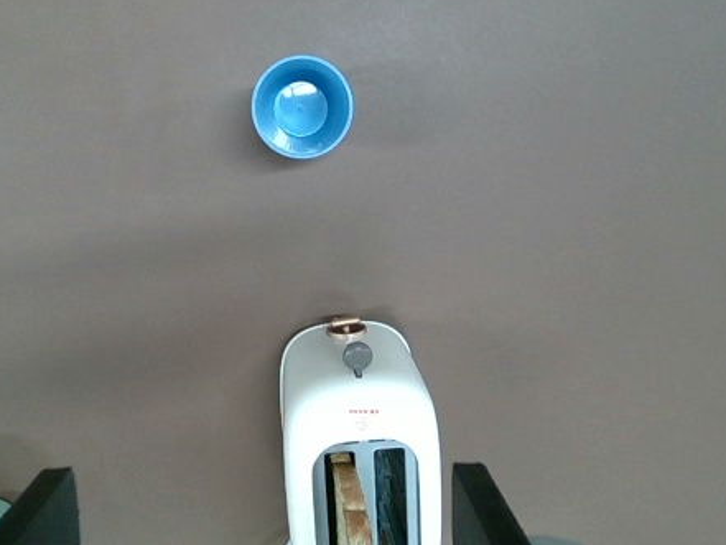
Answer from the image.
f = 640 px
the depth at the toaster near x=359, y=463, in cm? Digits only.
56.7
So how far away from us is point x=509, y=367 in this picture, in cm? Digits only.
70.5
Depth of point x=363, y=420 from the viewer, in cm? Digits only.
53.3
What's the difference between how far point x=399, y=277 is and how far point x=37, y=532 is from the camera, in cm? Digits only.
54.4
Point x=386, y=256 is how far from the camera, in cm? Digits only.
66.0
Tell me the distance from the viewpoint to point x=155, y=435. [cm] Digits only.
68.7
Distance of point x=641, y=86 from the lens, in cm? Digits only.
64.1
